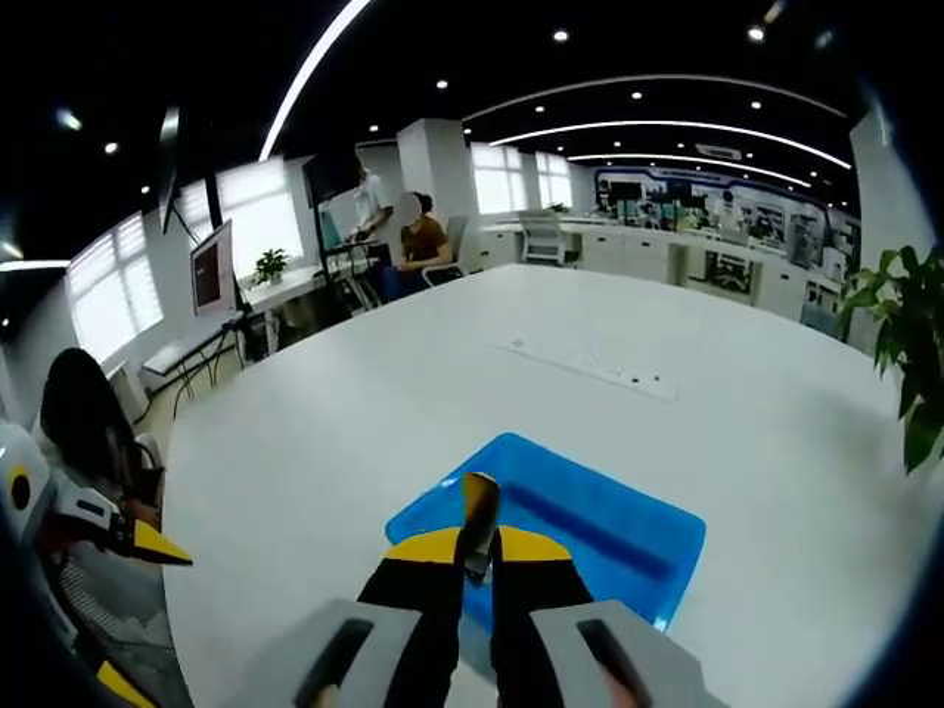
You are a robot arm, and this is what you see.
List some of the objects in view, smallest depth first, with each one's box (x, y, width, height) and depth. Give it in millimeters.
blue plastic tray: [386, 434, 319, 197], 179 mm
computer monitor: [302, 148, 58, 61], 1453 mm
white desk: [243, 258, 124, 97], 1707 mm
office chair: [420, 217, 49, 71], 2107 mm
green potted plant: [255, 249, 33, 36], 2437 mm
office chair: [521, 212, 45, 54], 2613 mm
computer monitor: [667, 180, 25, 21], 3268 mm
computer monitor: [680, 195, 27, 14], 3276 mm
computer monitor: [608, 181, 34, 24], 3854 mm

